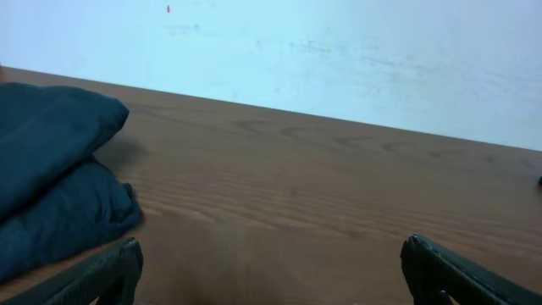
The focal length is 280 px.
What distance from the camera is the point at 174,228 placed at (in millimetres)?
299

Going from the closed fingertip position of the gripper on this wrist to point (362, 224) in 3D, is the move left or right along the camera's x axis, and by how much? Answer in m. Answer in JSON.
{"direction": "right", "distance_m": 0.116}

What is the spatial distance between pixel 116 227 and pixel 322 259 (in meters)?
0.214

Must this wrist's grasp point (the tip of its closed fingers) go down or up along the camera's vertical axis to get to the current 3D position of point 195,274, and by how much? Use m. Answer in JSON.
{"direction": "down", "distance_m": 0.081}

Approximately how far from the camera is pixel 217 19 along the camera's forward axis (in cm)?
51.8

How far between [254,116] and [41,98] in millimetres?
354

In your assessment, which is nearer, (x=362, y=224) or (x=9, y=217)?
(x=9, y=217)

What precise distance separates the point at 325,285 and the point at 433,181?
1.020 feet

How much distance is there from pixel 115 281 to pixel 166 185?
11.32 inches

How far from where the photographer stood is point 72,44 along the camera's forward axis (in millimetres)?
543

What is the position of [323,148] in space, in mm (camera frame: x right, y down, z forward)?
(91, -8, 503)

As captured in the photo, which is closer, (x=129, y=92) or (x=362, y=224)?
(x=362, y=224)

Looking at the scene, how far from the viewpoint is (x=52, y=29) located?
529 mm

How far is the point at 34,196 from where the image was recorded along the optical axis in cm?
22.3

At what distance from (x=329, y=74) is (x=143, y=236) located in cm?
45.7

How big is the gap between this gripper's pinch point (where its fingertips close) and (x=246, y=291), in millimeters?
185

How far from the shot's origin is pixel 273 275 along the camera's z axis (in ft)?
0.889

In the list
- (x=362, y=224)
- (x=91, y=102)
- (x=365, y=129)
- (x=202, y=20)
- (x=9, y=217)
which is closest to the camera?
(x=9, y=217)

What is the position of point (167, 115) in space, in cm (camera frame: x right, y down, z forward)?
(-19.7, -7.0, 51.0)

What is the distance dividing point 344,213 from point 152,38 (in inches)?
18.97

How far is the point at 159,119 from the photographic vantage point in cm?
49.1

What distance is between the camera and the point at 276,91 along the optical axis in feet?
1.936

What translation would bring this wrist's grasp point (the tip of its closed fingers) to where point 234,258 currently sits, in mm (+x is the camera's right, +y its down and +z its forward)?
(-39, 74, 185)

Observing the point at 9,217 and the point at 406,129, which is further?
the point at 406,129

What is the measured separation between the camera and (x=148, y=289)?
0.239m

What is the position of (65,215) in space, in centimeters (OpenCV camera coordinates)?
(-17.8, 5.4, 23.3)

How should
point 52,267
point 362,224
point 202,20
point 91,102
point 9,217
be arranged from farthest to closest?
point 202,20, point 362,224, point 91,102, point 52,267, point 9,217
